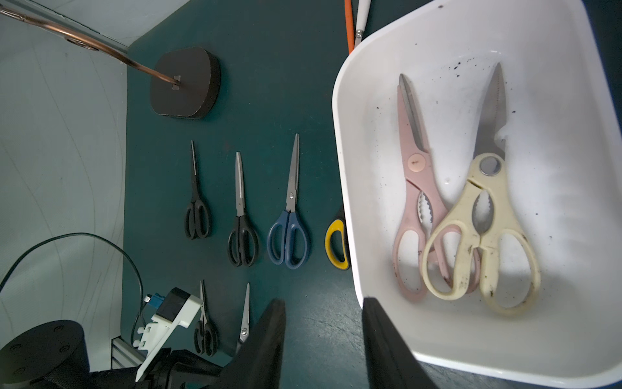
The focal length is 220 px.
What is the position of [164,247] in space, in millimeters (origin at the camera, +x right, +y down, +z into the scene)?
(-318, 112, 462)

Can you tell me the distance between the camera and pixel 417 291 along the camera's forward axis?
224 millimetres

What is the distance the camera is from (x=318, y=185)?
28.5cm

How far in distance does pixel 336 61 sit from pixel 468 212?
0.223 m

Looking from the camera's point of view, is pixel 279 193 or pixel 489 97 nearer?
pixel 489 97

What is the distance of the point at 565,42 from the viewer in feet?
0.567

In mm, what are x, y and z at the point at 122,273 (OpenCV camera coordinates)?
(-521, 209, 591)

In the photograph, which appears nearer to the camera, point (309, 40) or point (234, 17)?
point (309, 40)

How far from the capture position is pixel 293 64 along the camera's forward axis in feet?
1.031

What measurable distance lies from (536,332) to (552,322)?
14 millimetres

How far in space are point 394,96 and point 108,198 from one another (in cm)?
73.0

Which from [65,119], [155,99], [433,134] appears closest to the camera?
[433,134]

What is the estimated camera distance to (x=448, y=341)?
18.0 cm

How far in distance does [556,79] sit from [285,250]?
1.009 feet

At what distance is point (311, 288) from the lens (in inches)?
11.12

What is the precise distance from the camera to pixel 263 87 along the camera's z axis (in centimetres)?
34.1

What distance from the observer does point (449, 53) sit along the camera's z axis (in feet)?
0.684

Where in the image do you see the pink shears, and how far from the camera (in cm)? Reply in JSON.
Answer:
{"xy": [415, 175], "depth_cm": 21.7}

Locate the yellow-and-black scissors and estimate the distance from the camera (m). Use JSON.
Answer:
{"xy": [336, 244], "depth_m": 0.269}

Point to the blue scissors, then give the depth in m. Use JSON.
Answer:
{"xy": [288, 232], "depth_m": 0.294}
